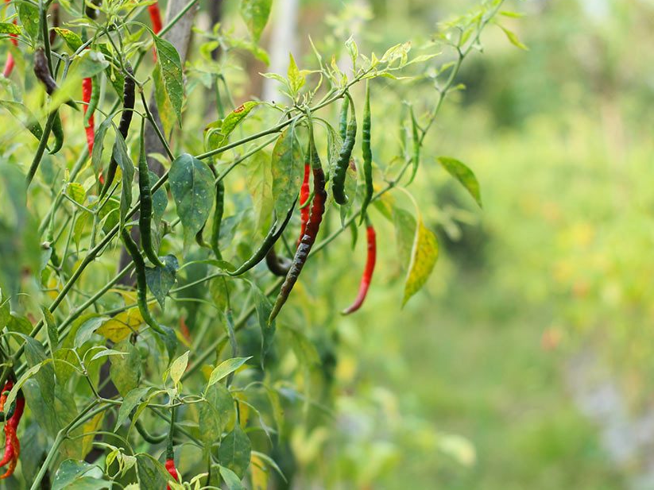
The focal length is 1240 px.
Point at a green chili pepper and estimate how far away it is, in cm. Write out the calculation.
Location: (146, 206)
Edge pixels: (140, 129), (151, 263)
Apparent span = √((151 - 140)² + (263 - 129)²) = 134 px
Actual span ≈ 9.6 cm
Distance = focal length · actual span / apparent span = 1240 · 9.6 / 134 = 88.8 cm
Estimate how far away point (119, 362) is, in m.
0.989
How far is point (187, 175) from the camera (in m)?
0.910
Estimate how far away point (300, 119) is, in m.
0.911
